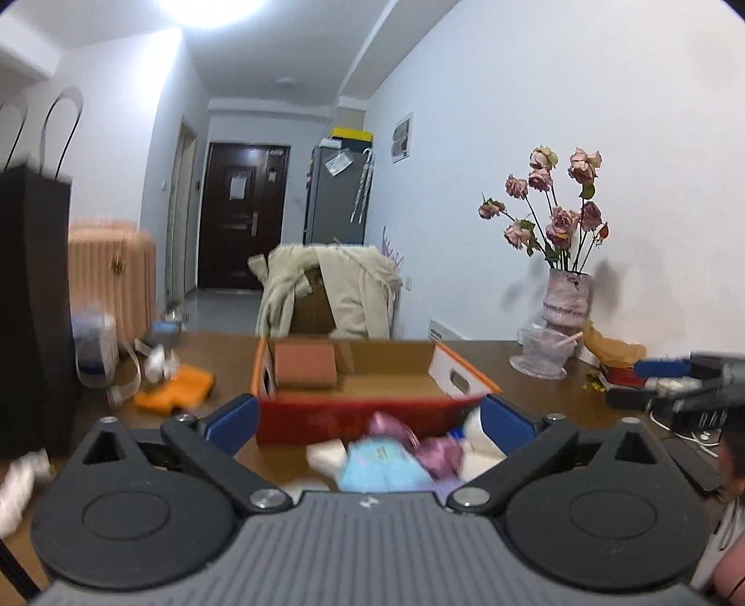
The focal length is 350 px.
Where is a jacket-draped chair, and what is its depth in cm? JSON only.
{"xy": [330, 291], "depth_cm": 131.6}
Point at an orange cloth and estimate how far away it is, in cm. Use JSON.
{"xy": [174, 384], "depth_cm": 46.2}
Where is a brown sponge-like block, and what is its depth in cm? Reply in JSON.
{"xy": [305, 366], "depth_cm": 54.3}
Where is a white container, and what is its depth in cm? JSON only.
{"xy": [95, 347], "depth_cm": 44.3}
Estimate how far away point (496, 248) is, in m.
1.31
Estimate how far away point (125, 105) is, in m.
1.91
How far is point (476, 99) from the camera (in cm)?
138.4
